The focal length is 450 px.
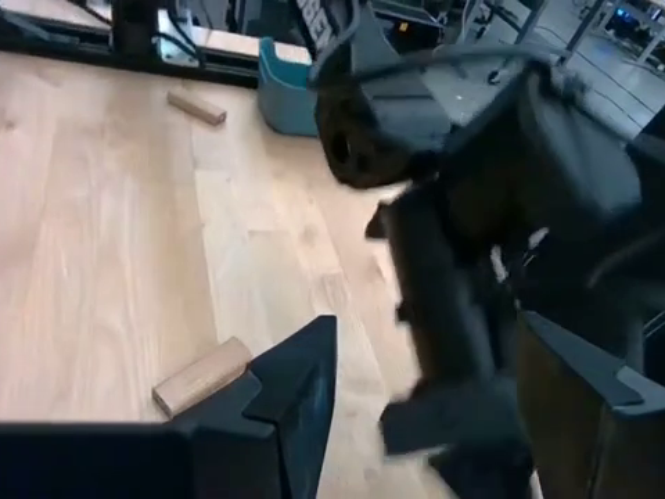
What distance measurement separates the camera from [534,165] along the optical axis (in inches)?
6.97

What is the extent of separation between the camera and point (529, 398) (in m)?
0.088

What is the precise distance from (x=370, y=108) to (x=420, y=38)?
8.291 ft

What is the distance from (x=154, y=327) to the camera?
385 mm

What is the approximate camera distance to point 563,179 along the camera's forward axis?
0.560 feet

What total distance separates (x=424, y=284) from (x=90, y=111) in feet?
1.647

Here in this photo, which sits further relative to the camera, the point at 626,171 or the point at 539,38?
the point at 539,38

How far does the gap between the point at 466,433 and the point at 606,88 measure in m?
4.883

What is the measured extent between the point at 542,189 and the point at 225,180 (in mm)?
422

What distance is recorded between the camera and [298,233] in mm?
512

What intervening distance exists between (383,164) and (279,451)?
0.185 m

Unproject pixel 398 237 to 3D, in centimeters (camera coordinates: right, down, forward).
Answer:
(3.6, -0.6, 24.2)

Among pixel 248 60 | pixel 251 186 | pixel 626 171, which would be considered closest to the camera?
pixel 626 171

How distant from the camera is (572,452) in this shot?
70 mm

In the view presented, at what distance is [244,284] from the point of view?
0.442 meters

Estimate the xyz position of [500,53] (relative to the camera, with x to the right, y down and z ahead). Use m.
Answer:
(0.082, -0.095, 0.211)

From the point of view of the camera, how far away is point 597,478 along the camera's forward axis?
0.204ft

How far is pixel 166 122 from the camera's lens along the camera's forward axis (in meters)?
0.584

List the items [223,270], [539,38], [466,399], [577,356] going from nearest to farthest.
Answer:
[577,356], [466,399], [223,270], [539,38]

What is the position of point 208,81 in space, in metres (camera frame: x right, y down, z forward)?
(-0.183, -0.250, 0.679)

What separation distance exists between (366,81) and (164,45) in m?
0.525

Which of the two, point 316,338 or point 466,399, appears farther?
point 466,399

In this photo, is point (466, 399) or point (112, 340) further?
point (112, 340)
